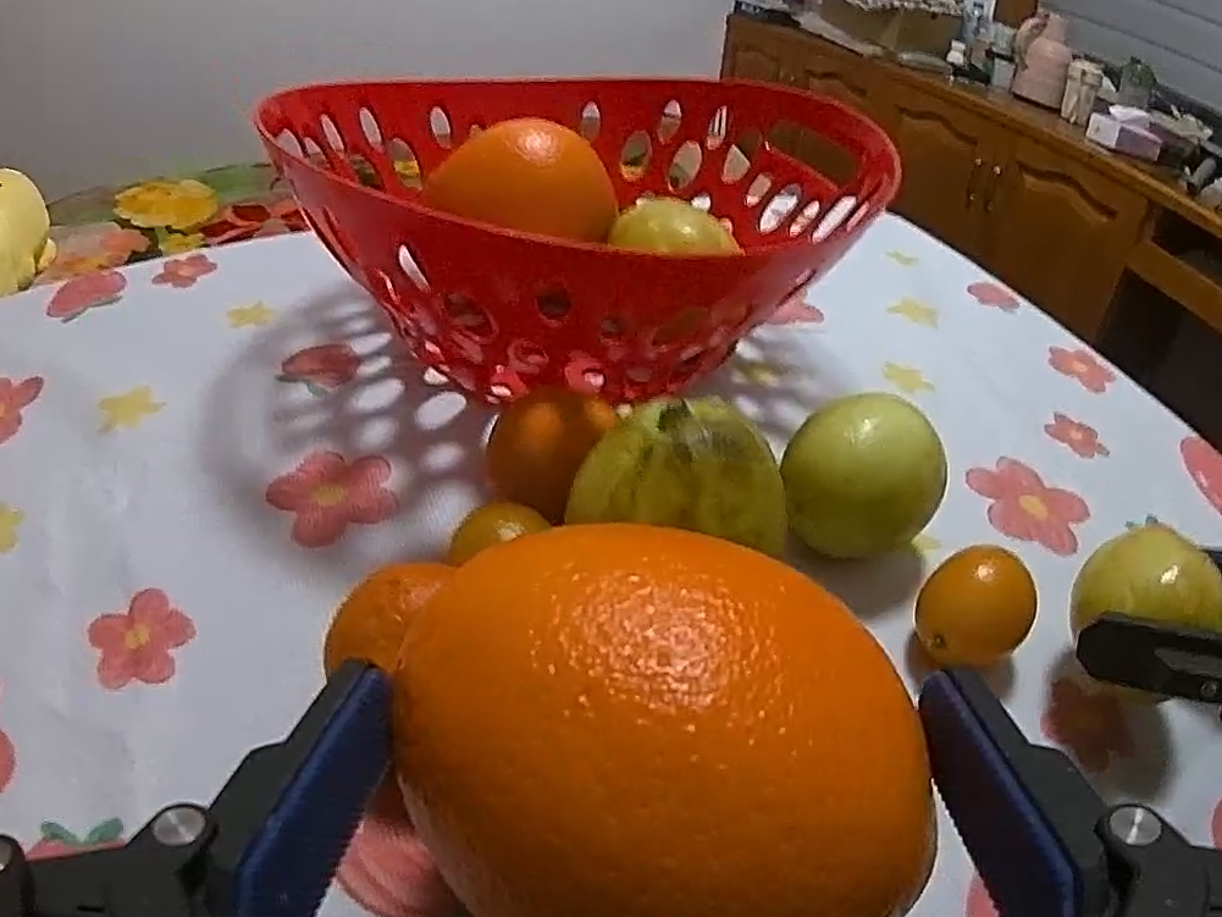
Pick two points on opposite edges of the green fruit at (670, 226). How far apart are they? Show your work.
Real span ~ 4.7 cm
Edges: (614, 222), (730, 232)
Span in pixels = sqrt((730 - 614)**2 + (232 - 222)**2) = 116 px
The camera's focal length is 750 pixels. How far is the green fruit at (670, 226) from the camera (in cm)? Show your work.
Depth = focal length * real span / span in pixels = 750 * 4.7 / 116 = 30.4 cm
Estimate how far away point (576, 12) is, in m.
1.896
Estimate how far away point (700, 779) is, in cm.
7.8
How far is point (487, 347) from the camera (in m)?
0.227
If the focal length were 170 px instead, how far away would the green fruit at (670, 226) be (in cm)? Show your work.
Depth = focal length * real span / span in pixels = 170 * 4.7 / 116 = 6.9 cm
